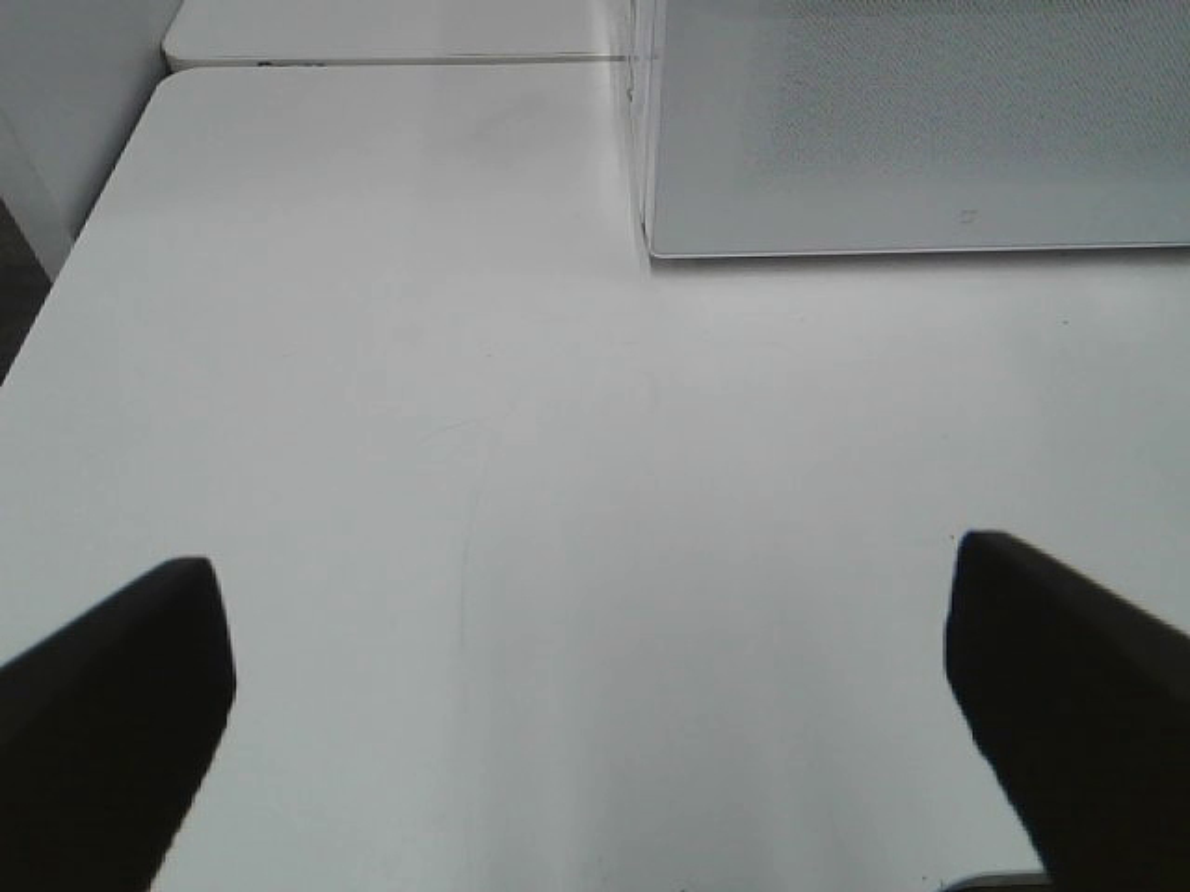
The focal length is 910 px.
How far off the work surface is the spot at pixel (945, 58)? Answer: Around 13.2 cm.
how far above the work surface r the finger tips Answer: Around 25.2 cm.
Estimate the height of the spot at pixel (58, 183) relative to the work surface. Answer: Around 2.1 cm.
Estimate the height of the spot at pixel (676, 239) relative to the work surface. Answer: Around 2.9 cm.
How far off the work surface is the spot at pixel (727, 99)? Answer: Around 11.5 cm.
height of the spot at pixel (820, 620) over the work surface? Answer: Around 0.0 cm.
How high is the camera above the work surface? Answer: Around 36.4 cm.
